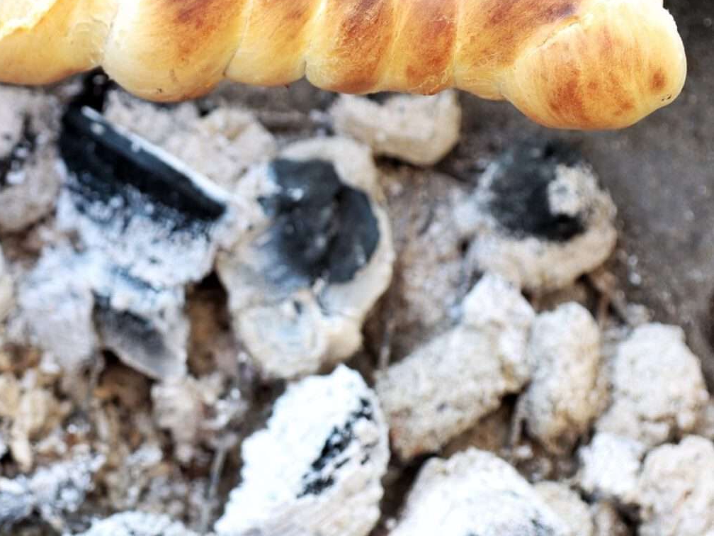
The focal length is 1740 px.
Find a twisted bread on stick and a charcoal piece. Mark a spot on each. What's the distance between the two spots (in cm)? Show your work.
Twisted bread on stick: pixel (289, 8), depth: about 41.7 cm
Charcoal piece: pixel (308, 258), depth: about 51.2 cm
Offset in the image plane: about 6.2 cm
Depth offset = 51.2 - 41.7 = 9.5 cm
Total distance = sqrt(offset in the image plane^2 + depth offset^2) = sqrt(6.2^2 + 9.5^2) = 11.3 cm
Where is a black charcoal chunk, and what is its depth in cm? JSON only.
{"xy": [309, 474], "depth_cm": 47.6}
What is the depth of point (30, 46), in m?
0.43
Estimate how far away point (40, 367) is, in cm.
51.5
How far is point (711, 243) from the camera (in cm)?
52.3
